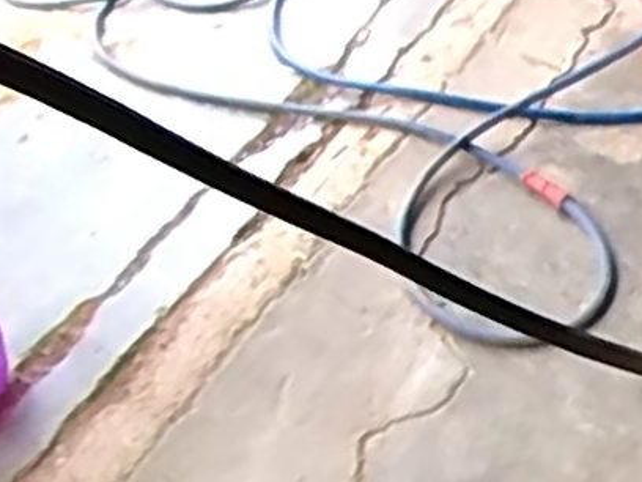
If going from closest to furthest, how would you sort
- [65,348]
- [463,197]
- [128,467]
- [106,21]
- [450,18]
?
[128,467] → [65,348] → [463,197] → [450,18] → [106,21]

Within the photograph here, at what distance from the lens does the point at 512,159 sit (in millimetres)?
1161

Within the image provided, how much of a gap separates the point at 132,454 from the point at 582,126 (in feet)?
2.04

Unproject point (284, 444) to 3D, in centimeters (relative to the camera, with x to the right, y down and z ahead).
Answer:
(-3.1, 16.9, 89.2)

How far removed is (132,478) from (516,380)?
0.33 metres

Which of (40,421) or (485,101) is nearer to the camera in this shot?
(40,421)

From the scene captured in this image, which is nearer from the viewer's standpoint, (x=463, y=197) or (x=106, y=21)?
(x=463, y=197)

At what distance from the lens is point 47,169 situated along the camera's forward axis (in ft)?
3.94

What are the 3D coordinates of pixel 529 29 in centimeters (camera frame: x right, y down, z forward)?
(26.0, -26.4, 132.6)

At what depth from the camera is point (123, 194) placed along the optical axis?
3.823ft

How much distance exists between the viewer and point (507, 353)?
958 millimetres

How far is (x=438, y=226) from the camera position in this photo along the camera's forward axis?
3.557ft

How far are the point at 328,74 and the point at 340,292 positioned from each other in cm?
38.3

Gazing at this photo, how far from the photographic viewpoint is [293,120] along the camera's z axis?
4.055ft

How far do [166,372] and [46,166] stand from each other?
371mm

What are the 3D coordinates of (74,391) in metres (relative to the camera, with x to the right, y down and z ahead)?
(-0.214, 0.131, 0.936)

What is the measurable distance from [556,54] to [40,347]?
0.70 metres

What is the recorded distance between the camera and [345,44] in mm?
1350

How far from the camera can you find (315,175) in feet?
3.77

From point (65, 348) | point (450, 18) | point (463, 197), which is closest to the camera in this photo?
point (65, 348)

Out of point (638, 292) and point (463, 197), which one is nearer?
point (638, 292)

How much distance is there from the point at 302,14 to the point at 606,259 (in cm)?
60.1

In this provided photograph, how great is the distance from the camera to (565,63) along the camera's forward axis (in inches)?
50.82
